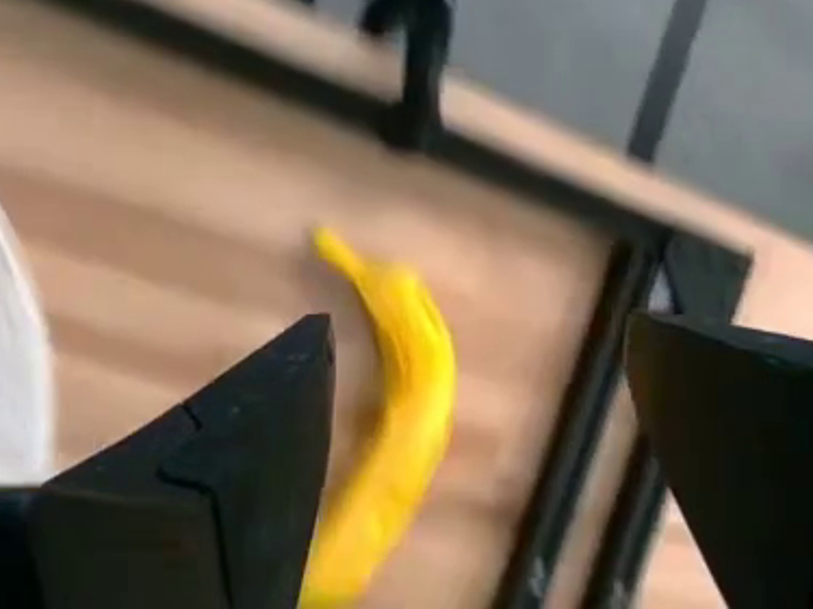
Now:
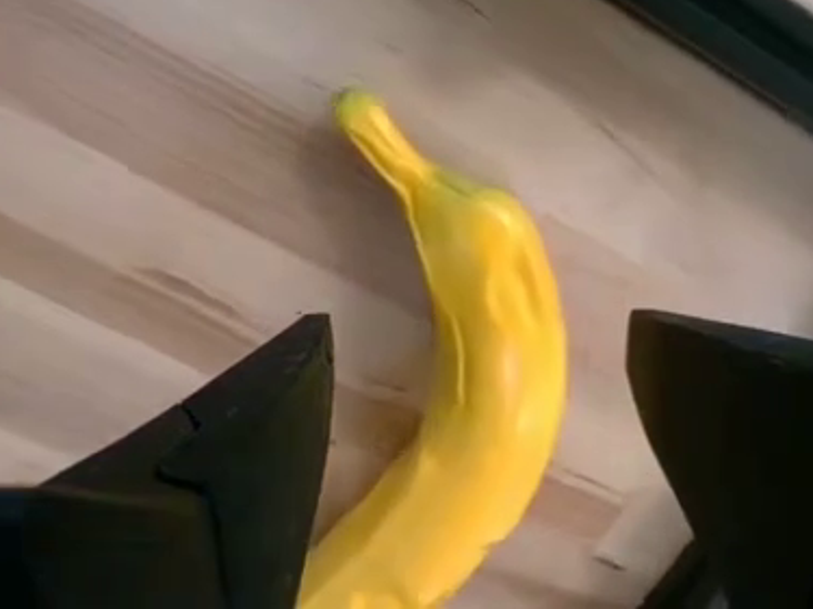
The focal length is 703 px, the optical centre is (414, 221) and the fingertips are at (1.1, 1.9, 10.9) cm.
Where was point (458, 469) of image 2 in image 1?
[409, 430]
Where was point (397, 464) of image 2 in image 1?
[376, 433]
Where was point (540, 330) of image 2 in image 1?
[440, 339]
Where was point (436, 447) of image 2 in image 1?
[398, 416]
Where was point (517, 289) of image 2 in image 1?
[424, 317]
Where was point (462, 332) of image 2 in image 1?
[401, 347]
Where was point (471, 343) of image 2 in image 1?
[407, 352]
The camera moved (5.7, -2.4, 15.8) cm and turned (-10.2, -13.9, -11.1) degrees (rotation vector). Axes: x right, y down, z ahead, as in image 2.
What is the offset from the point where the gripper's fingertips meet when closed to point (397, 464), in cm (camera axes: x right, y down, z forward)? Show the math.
Same point in image 1: (376, 433)
Lens distortion: small
Without the rotation = (376, 433) rotated by (10.2, 13.9, 11.1) degrees = (518, 309)
Parallax in y = 309 - 464 = -155 px
Pixels from centre = 309 - 221 = 88 px
Depth = (focal length * move down - pixels from centre * move ahead) / parallax = (703 * (-2.4) - 88 * 15.8) / (-155) = (-1687.2 - 1390.4) / (-155) = -3077.6 / (-155) = 19.9 cm
Right of the camera = (x - centre x) * depth / focal length = (397 - 414) * 19.9 / 703 = -0.5 cm
Down from the camera = (y - centre y) * depth / focal length = (464 - 221) * 19.9 / 703 = 6.9 cm
From the fingertips = (right, down, depth) - fingertips = (-0.5, 6.9, 19.9) - (1.1, 1.9, 10.9) = (-1.6, 5.0, 9.0) cm
Would the fingertips close on that exact spot? no
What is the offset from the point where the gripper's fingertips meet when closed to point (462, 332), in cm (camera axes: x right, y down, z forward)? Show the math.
Same point in image 1: (401, 347)
Lens distortion: small
Without the rotation = (401, 347) rotated by (10.2, 13.9, 11.1) degrees = (560, 234)
Parallax in x = 560 - 462 = 98 px
Pixels from centre = 560 - 414 = 146 px
Depth = (focal length * move right - pixels from centre * move ahead) / parallax = (703 * 5.7 - 146 * 15.8) / 98 = (4007.1 - 2306.8) / 98 = 1700.3 / 98 = 17.3 cm
Right of the camera = (x - centre x) * depth / focal length = (462 - 414) * 17.3 / 703 = 1.2 cm
Down from the camera = (y - centre y) * depth / focal length = (332 - 221) * 17.3 / 703 = 2.7 cm
From the fingertips = (right, down, depth) - fingertips = (1.2, 2.7, 17.3) - (1.1, 1.9, 10.9) = (0.1, 0.8, 6.4) cm
Would the fingertips close on that exact spot? no
